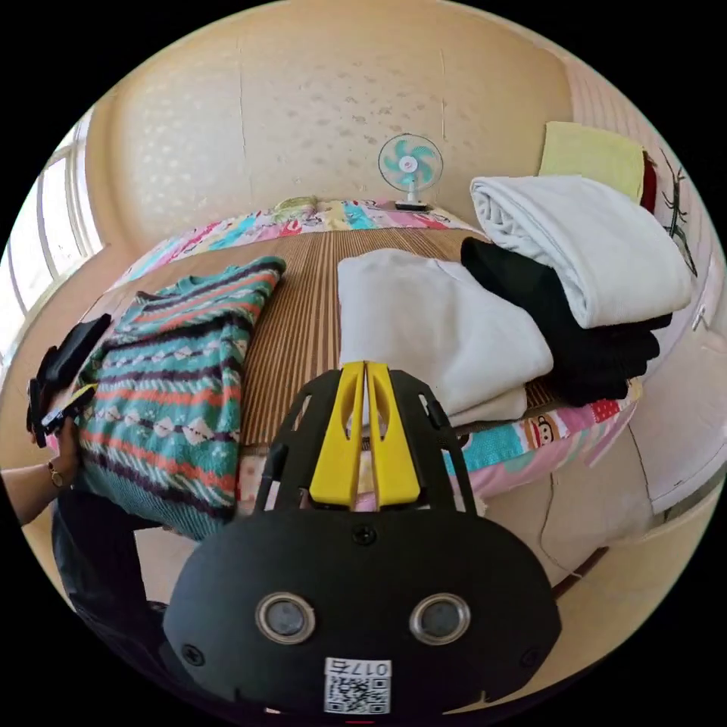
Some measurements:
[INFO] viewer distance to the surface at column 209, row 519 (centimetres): 18
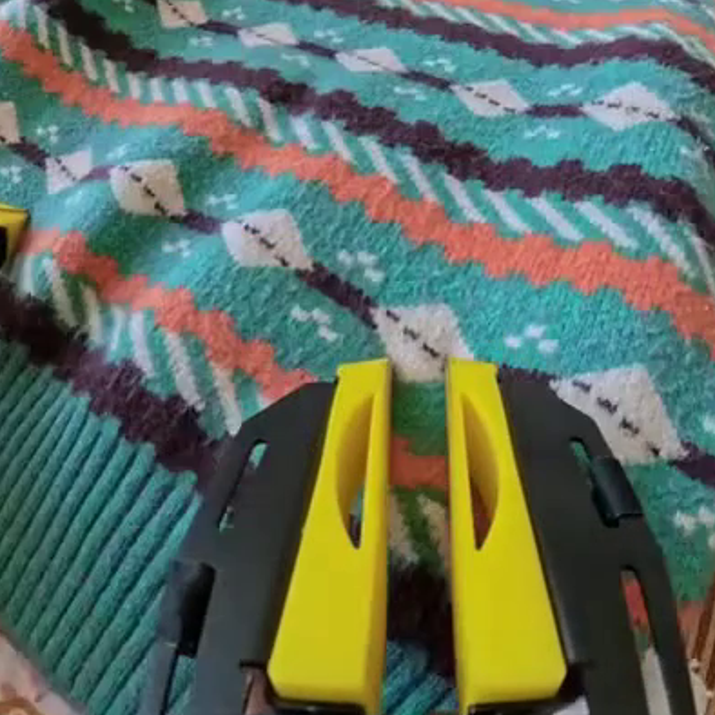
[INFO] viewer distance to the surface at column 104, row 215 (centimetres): 22
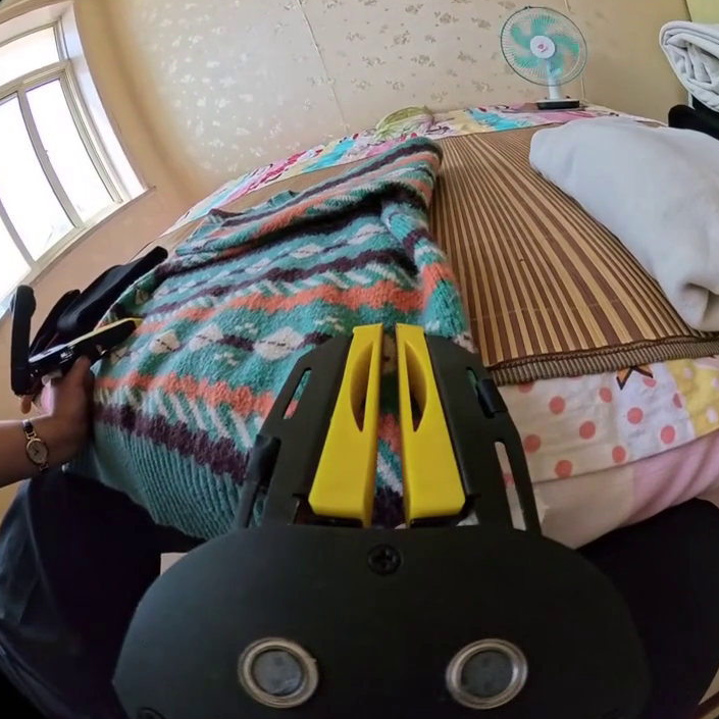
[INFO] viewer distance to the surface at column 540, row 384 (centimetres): 14
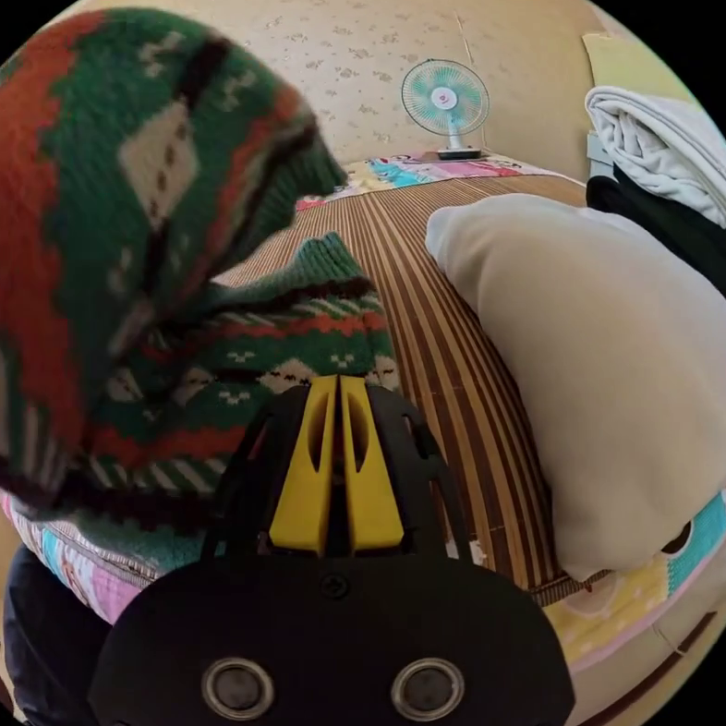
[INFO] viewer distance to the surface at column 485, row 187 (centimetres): 58
